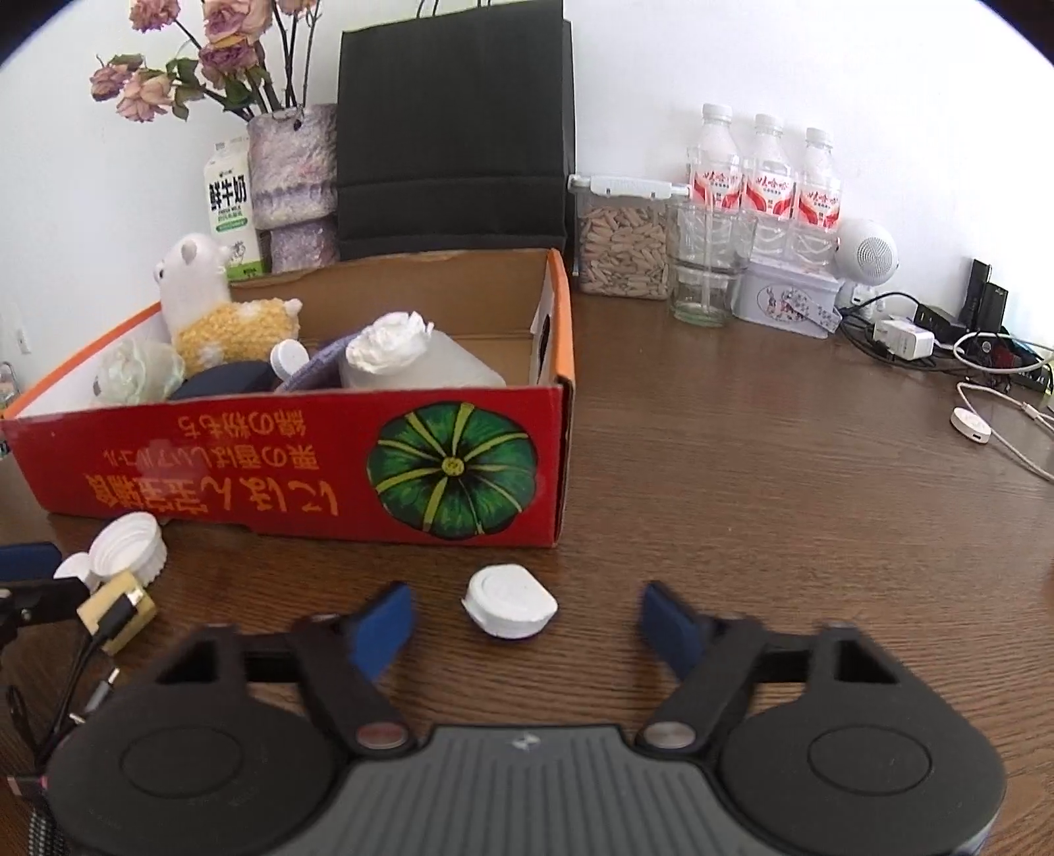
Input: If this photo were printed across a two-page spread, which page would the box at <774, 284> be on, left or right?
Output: right
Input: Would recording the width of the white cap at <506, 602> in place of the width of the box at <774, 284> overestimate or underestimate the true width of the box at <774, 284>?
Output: underestimate
